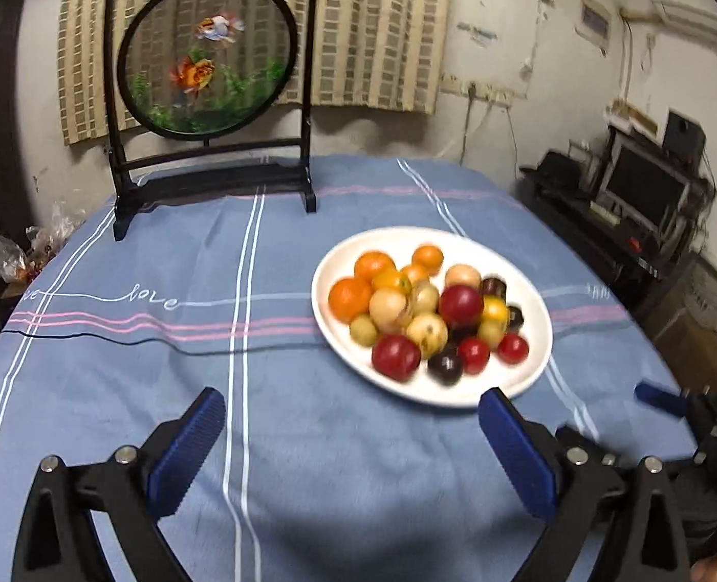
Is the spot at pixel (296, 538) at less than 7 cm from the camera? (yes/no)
no

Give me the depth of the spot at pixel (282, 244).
about 41.3 cm

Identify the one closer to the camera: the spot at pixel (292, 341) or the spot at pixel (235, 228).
the spot at pixel (292, 341)

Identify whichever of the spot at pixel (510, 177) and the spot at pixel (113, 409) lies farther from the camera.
the spot at pixel (510, 177)

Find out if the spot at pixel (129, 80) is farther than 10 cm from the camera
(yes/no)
yes

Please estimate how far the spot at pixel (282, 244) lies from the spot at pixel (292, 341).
about 17.4 cm

